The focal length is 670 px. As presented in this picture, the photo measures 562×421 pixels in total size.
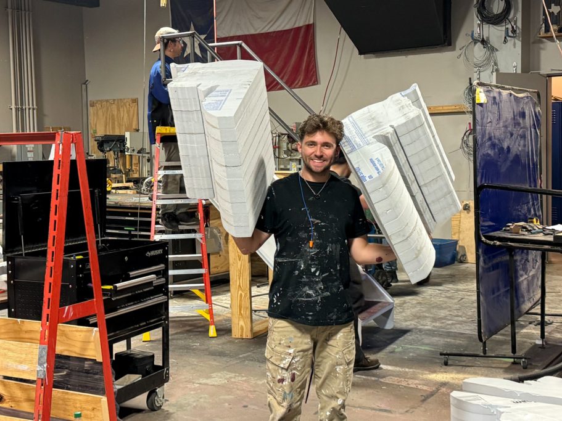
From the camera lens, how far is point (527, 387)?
3254 mm

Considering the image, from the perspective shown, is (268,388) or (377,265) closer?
(268,388)

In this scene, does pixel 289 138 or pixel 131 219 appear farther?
pixel 289 138

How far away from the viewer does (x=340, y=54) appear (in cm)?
994

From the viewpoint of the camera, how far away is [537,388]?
3258 mm

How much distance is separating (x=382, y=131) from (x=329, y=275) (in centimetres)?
59

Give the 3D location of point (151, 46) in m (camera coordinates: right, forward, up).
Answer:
(-2.28, 11.85, 2.89)

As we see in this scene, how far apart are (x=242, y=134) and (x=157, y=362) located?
8.31 ft

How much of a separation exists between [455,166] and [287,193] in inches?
270

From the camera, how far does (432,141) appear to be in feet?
8.76

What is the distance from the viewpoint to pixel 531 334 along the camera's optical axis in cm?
516

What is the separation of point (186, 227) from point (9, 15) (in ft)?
27.0

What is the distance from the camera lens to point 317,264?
8.55 ft

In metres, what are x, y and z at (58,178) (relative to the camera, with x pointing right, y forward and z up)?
(-0.89, 2.71, 0.13)

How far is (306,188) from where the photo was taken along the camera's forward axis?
8.69 feet

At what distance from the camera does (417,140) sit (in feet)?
8.64

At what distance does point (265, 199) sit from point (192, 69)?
26.0 inches

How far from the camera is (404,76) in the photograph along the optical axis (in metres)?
9.41

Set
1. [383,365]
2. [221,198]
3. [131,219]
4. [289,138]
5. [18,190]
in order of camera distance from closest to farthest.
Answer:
[221,198] < [18,190] < [383,365] < [131,219] < [289,138]

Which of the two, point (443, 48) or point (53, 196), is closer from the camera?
point (53, 196)

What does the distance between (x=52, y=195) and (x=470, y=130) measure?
7.02 m

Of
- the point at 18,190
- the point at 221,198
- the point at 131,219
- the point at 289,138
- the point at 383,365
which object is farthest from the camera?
the point at 289,138

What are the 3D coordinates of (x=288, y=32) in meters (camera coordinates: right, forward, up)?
(0.11, 10.33, 2.74)
